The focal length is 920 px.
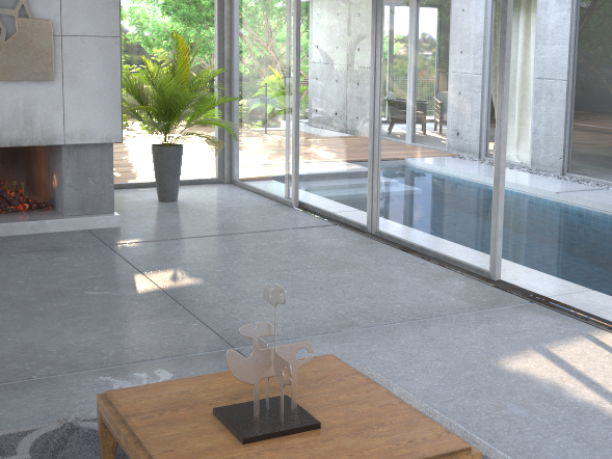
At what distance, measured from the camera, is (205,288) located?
6.50 meters

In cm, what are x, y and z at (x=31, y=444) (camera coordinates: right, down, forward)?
(-115, 90, 402)

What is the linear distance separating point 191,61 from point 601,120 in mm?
5153

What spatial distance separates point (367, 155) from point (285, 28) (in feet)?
6.49

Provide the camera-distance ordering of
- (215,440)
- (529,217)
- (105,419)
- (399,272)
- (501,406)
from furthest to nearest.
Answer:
(529,217), (399,272), (501,406), (105,419), (215,440)

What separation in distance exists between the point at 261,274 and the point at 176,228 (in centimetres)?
184

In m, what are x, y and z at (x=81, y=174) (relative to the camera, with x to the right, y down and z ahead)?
(-2.01, -0.50, 8.43)

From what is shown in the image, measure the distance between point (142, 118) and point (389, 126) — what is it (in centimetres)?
322

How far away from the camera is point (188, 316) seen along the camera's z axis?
5.86 meters

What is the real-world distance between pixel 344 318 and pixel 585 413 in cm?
186

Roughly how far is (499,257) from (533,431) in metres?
2.66

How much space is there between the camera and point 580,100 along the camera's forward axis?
1164 centimetres

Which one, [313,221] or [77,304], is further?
[313,221]

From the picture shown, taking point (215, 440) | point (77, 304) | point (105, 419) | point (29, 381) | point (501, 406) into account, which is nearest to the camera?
point (215, 440)

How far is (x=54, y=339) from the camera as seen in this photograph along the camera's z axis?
5.42 m

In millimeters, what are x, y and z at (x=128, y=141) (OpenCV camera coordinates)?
(-2013, -1004, 10608)

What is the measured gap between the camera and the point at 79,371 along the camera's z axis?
4931mm

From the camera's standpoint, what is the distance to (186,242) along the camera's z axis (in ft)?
26.0

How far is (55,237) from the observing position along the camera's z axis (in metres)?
8.09

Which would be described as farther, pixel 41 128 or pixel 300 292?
pixel 41 128

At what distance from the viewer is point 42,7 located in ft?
25.9

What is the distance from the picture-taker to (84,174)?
27.7 feet
